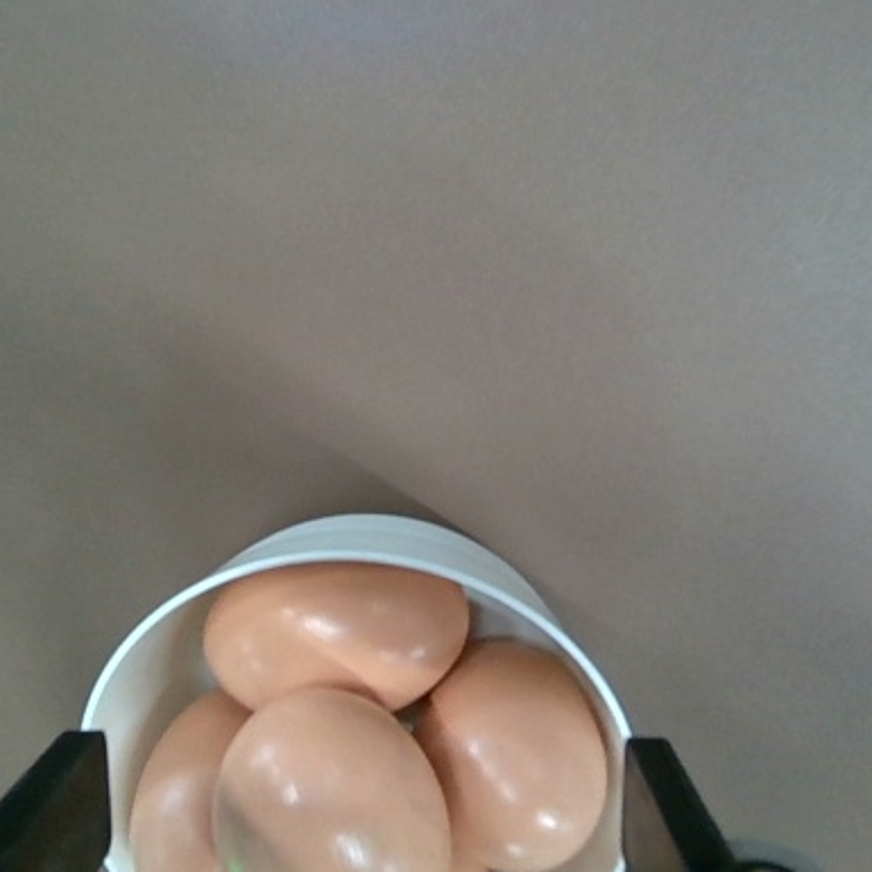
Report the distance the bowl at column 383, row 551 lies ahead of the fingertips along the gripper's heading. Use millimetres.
It's 19 mm.
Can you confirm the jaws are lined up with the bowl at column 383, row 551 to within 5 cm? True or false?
true
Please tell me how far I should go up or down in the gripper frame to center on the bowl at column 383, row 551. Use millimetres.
The gripper should go 34 mm up.
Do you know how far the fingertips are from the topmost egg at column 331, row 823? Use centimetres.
roughly 1.4 cm
